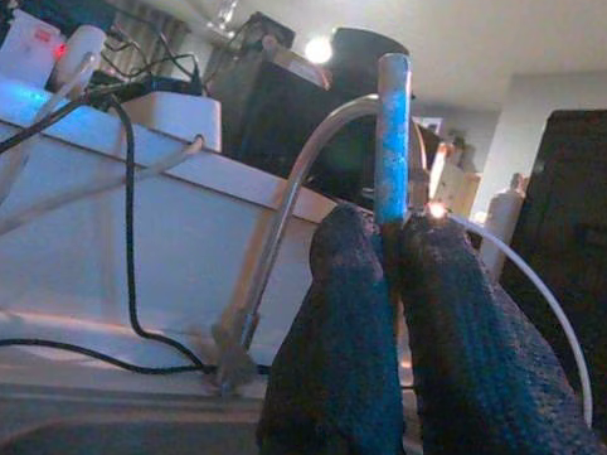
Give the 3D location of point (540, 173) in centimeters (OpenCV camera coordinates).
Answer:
(30.8, -6.9, 63.7)

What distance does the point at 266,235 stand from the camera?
23.83 inches

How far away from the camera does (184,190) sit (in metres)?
0.55

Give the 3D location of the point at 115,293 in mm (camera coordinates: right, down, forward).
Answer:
(-189, 66, 535)

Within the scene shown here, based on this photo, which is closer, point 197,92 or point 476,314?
point 476,314

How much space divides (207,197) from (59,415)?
243 millimetres

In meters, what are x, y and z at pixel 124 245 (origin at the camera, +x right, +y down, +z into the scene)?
(-0.180, 0.018, 0.530)

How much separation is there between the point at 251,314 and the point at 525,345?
1.577 feet

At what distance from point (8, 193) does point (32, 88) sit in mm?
96

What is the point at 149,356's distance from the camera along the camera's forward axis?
0.54 meters

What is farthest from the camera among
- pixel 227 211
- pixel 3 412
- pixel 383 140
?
pixel 227 211

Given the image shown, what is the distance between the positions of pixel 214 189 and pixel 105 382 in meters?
0.21

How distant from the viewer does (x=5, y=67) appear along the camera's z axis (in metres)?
0.47

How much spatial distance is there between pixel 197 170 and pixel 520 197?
1.385 ft

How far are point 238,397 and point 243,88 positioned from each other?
39.5cm

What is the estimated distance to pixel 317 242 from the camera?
0.09 metres

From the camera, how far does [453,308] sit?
0.07 meters

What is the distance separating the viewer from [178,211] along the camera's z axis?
54.9 cm

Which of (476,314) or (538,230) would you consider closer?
(476,314)

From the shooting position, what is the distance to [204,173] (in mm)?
529

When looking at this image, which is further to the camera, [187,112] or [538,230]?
[538,230]

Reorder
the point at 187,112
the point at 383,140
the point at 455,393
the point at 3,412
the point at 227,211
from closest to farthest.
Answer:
the point at 455,393 → the point at 383,140 → the point at 3,412 → the point at 187,112 → the point at 227,211

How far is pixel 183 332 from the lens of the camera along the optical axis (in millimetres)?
575
